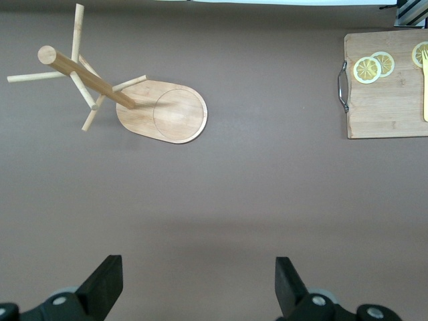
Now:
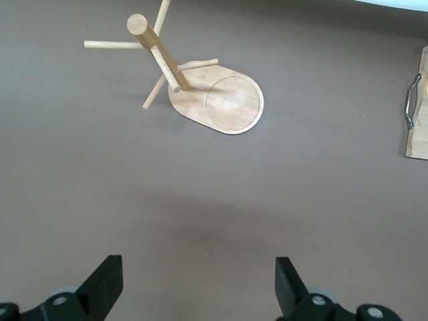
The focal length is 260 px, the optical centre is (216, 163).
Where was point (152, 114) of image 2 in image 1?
[104, 135]
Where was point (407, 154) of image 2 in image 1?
[349, 136]
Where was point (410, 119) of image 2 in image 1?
[345, 103]
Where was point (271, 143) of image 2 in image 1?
[220, 146]
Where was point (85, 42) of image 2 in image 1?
[9, 77]
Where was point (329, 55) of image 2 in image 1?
[260, 56]
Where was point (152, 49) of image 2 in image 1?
[71, 75]
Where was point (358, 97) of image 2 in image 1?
[294, 90]
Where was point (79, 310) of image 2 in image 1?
on the gripper
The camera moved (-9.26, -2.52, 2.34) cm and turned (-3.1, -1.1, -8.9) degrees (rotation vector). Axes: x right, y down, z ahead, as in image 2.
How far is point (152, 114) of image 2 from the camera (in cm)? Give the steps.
Match in image 1: (104, 135)
Lens distortion: small
With the camera's turn undone = (104, 135) rotated by (3.1, 1.1, 8.9) degrees = (116, 104)
Parallax in x = 116 - 152 = -36 px
Pixels from centre = 116 - 216 = -100 px
Depth = (focal length * move right - pixels from centre * move ahead) / parallax = (260 * (-9.26) - (-100) * 2.34) / (-36) = (-2407.6 - (-234)) / (-36) = -2173.6 / (-36) = 60.4 cm
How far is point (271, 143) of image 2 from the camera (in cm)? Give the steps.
Match in image 1: (220, 146)
Lens distortion: small
With the camera's turn undone = (220, 146) rotated by (3.1, 1.1, 8.9) degrees = (229, 133)
Parallax in x = 229 - 271 = -42 px
Pixels from centre = 229 - 216 = 13 px
Depth = (focal length * move right - pixels from centre * move ahead) / parallax = (260 * (-9.26) - 13 * 2.34) / (-42) = (-2407.6 - 30.42) / (-42) = -2438.02 / (-42) = 58.0 cm
